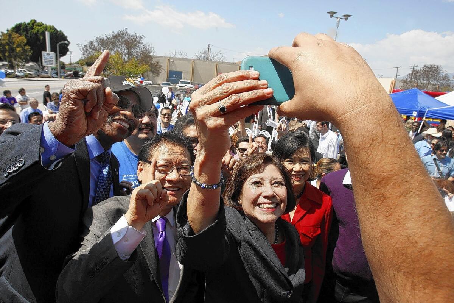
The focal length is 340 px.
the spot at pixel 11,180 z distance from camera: 62.3 cm
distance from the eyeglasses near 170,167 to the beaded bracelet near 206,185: 32.7 cm
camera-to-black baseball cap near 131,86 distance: 122.7 cm
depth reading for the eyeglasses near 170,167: 99.4 cm
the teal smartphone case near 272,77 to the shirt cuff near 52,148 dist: 43.6 cm
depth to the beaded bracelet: 69.1 cm
